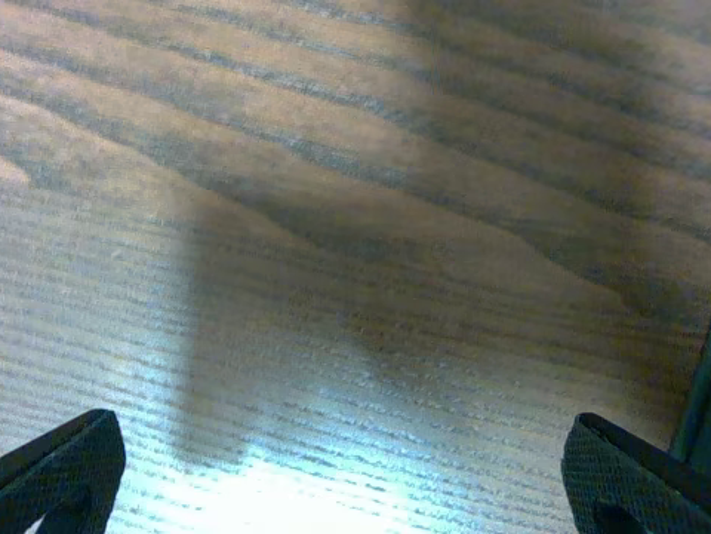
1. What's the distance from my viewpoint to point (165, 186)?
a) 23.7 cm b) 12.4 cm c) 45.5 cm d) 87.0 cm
b
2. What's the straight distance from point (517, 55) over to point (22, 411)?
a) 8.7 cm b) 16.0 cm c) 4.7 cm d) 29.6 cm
b
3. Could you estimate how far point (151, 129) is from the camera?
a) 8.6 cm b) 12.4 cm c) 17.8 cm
b
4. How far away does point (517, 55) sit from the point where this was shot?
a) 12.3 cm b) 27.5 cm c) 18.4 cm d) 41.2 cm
a
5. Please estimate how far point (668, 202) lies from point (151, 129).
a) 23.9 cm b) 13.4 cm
b
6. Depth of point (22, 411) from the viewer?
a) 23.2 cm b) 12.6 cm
b
